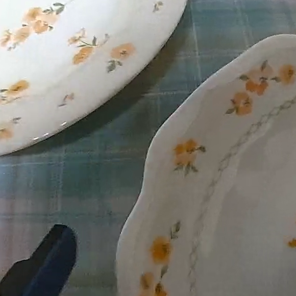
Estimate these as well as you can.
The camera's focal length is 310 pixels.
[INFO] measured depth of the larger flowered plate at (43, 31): 190 millimetres
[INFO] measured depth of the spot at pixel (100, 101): 129 millimetres
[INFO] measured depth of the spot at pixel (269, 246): 125 millimetres
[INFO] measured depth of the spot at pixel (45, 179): 153 millimetres
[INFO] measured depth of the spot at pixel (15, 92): 166 millimetres
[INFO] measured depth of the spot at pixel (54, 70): 170 millimetres
